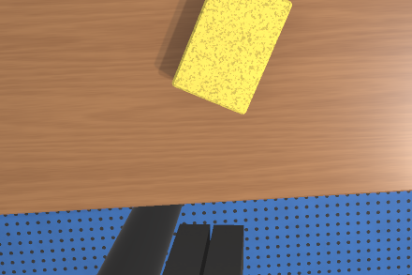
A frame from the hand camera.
in the cam frame, jaws up or down toward the sponge seen at column 231, row 42 Answer: up
Advance the TCP 20 centimeters along its approach direction: would it remain short of the sponge seen at column 231, row 42? (yes/no) Answer: yes
